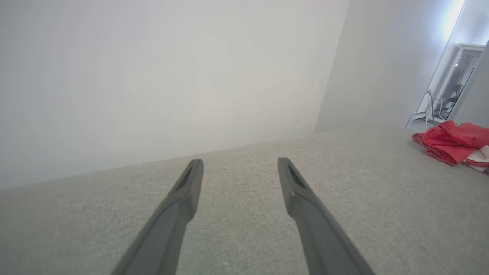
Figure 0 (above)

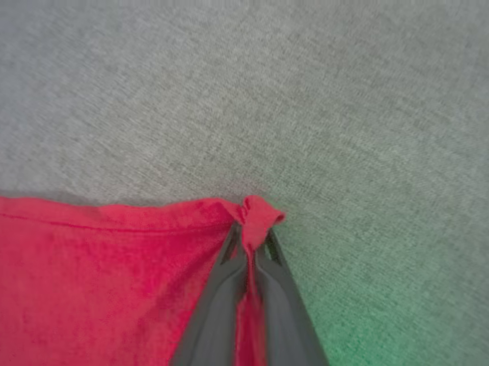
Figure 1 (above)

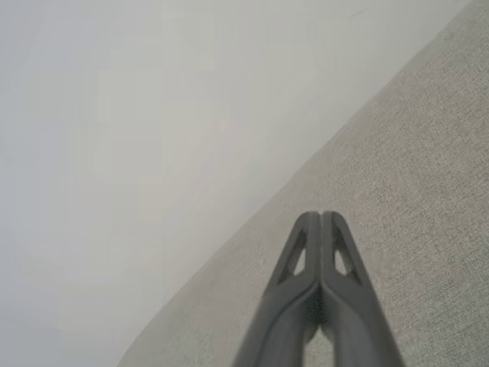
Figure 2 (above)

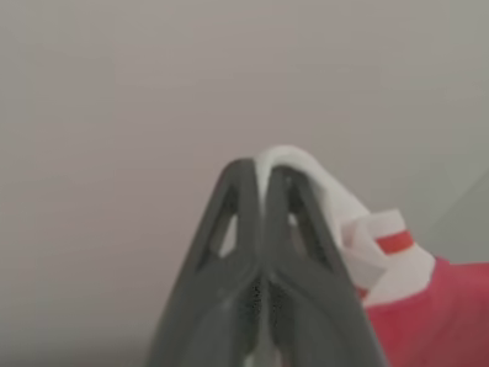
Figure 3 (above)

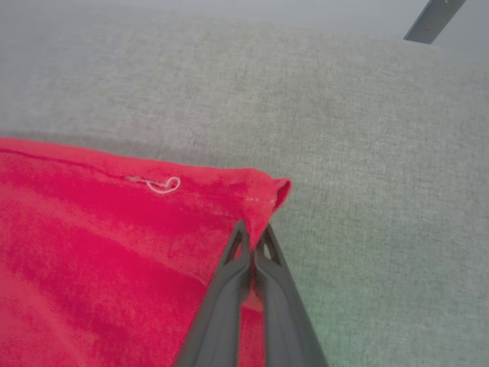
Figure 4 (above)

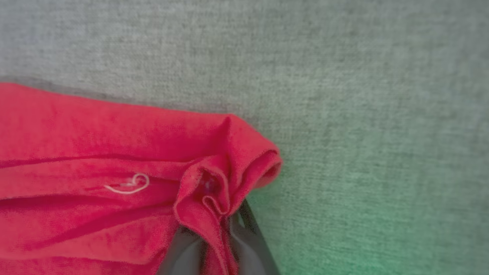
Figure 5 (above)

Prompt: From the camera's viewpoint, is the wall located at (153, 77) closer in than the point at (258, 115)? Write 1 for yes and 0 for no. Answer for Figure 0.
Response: 1

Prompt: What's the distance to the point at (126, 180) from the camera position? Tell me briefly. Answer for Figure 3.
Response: Looks like 40.1 cm.

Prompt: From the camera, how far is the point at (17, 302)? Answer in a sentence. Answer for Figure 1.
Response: The point at (17, 302) sits about 10.3 cm away.

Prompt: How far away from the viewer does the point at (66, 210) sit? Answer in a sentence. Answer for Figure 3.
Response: The depth is 39.5 cm.

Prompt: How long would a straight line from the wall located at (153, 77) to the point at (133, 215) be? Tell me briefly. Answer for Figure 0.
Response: Straight line: 30.1 cm.

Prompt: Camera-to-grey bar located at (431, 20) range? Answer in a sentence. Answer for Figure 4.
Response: It's 33.7 cm away.

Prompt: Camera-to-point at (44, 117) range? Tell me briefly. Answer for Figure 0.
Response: Depth: 32.9 cm.

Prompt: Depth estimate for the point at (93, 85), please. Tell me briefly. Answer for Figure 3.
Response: About 34.4 cm from the camera.

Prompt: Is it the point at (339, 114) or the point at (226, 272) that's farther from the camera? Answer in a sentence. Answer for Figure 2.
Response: The point at (339, 114) is deeper.

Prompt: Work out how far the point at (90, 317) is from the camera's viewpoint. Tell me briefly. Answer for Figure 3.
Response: Close to 47.4 cm.

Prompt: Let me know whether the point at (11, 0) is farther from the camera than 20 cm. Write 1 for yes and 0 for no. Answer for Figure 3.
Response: 1

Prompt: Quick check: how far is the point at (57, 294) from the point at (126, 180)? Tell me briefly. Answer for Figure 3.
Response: About 10.1 cm apart.

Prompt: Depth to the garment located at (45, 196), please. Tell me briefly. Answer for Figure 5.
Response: Looks like 8.5 cm.

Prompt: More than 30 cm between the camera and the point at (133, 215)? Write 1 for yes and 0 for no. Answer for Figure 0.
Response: 0

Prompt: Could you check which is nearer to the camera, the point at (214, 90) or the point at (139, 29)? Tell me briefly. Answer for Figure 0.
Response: The point at (139, 29).

